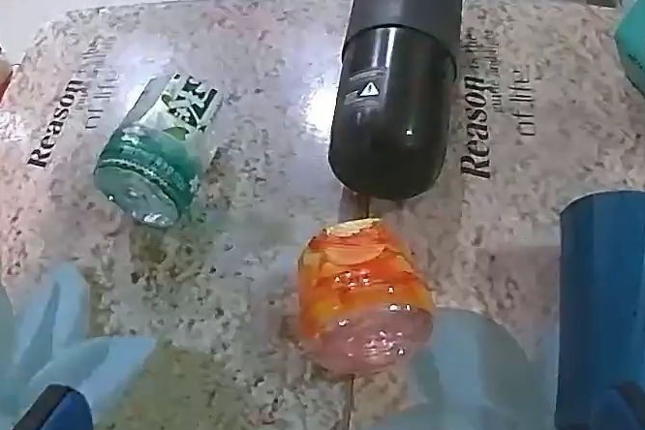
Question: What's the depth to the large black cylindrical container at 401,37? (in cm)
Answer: 33.7cm

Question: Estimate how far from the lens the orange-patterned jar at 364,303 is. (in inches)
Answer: 10.3in

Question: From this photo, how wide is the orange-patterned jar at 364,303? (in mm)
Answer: 63mm

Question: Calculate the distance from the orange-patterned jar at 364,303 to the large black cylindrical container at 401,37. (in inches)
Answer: 6.5in

